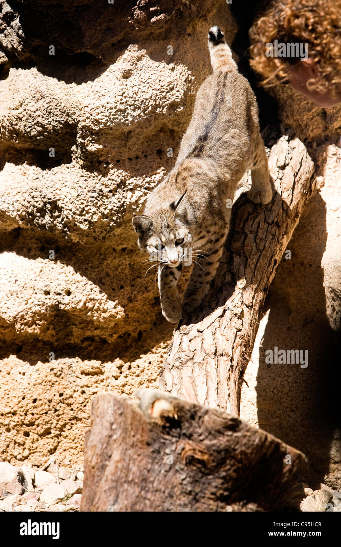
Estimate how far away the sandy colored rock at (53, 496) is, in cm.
423.8
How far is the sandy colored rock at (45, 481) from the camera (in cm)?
460.2
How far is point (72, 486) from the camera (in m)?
4.41
